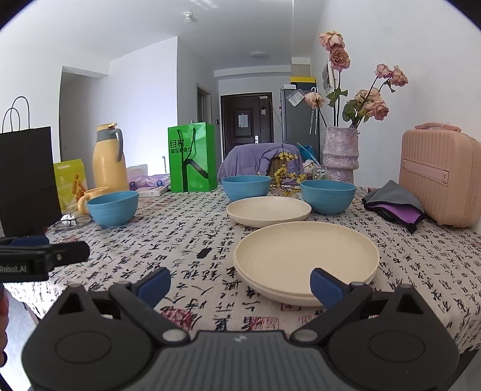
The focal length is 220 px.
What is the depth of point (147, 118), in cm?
285.8
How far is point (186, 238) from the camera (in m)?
0.425
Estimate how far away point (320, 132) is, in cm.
290.1
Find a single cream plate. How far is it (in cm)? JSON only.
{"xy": [268, 209], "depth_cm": 57.0}
